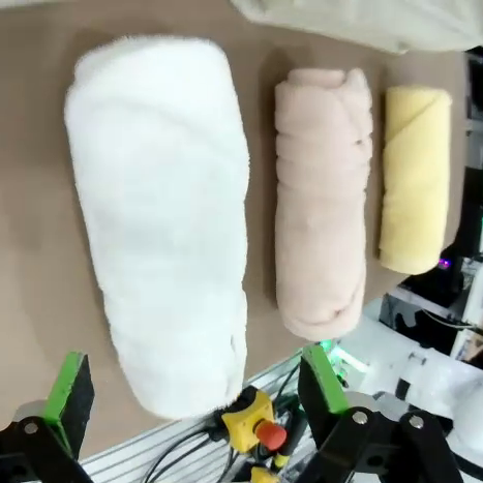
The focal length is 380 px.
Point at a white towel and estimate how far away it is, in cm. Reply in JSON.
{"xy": [154, 126], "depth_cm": 15.2}
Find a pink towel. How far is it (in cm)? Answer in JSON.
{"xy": [322, 106], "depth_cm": 22.8}
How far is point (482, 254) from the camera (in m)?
1.341
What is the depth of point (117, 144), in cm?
15.3
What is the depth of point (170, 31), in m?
0.211
